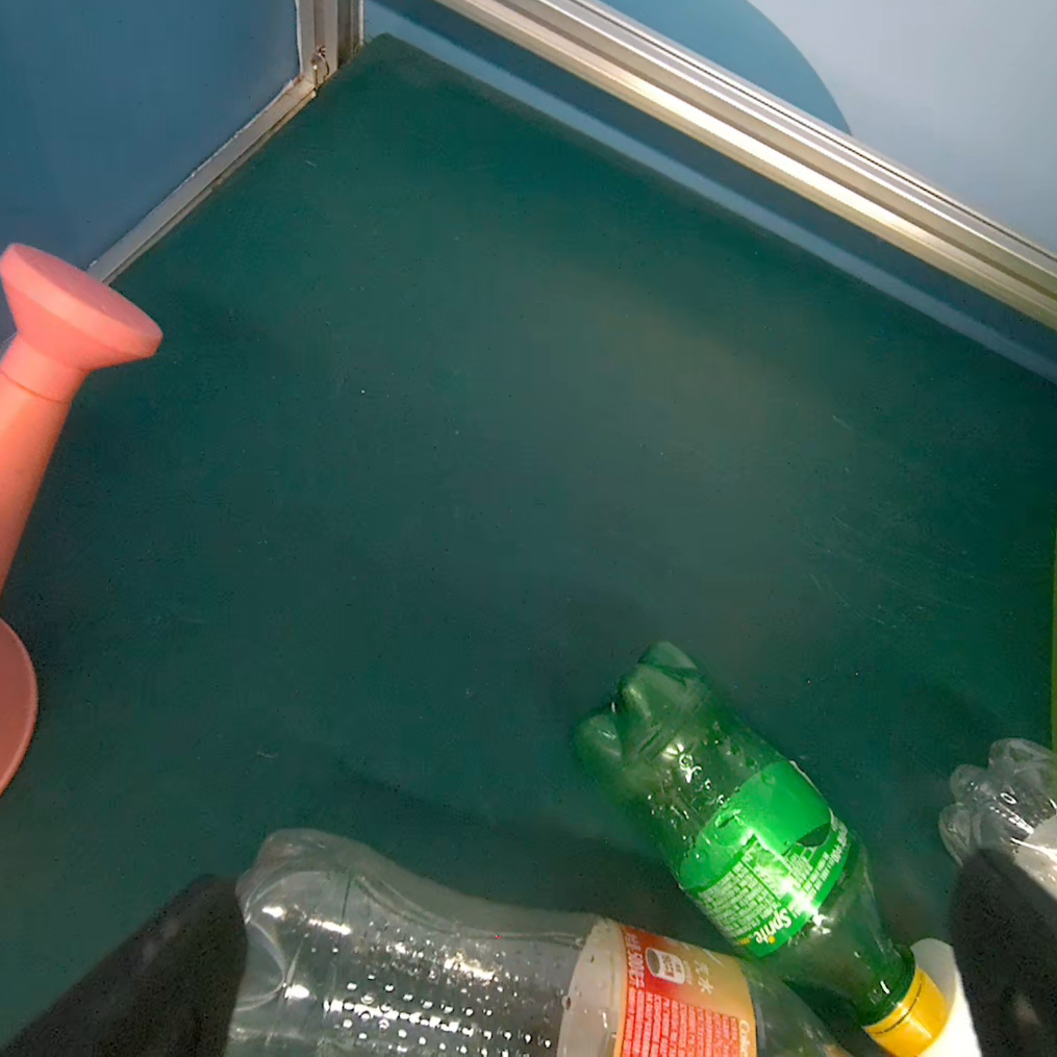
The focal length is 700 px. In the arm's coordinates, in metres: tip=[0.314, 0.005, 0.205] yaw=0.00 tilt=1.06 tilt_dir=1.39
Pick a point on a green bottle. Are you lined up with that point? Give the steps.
Green bottle: pixel (747, 836)
Going straight down, the gripper lands at: (431, 935)
Gap right in the picture ≈ 0.105 m
Gap up in the picture ≈ 0.027 m
Picture right, in the arm's axes = (cos(yaw), sin(yaw)) = (cos(0.00), sin(0.00)) = (1.000, 0.000)
Picture up, in the arm's axes = (-sin(yaw), cos(yaw)) = (0.000, 1.000)
Move = gap right × picture right + gap up × picture up = 0.105 × (1.000, 0.000) + 0.027 × (0.000, 1.000) = (0.105, 0.027) m
Goal = tip + move = (0.314, 0.005) + (0.105, 0.027) = (0.419, 0.032) m
Distance to move = √(0.105² + 0.027²) = 0.108 m
Lined up (within 0.02 m)? 0.108 ≥ 0.02, so no
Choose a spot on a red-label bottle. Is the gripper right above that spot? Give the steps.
Red-label bottle: pixel (466, 977)
Going straight down, the gripper lands at: (431, 935)
Gap right in the picture ≈ 0.011 m
Gap up in the picture ≈ -0.011 m
Picture right, in the arm's axes = (cos(yaw), sin(yaw)) = (cos(0.00), sin(0.00)) = (1.000, 0.000)
Picture up, in the arm's axes = (-sin(yaw), cos(yaw)) = (0.000, 1.000)
Move = gap right × picture right + gap up × picture up = 0.011 × (1.000, 0.000) + (-0.011) × (0.000, 1.000) = (0.011, -0.011) m
Goal = tip + move = (0.314, 0.005) + (0.011, -0.011) = (0.325, -0.006) m
Distance to move = √(0.011² + (-0.011)²) = 0.016 m
Lined up (within 0.02 m)? 0.016 < 0.02, so yes
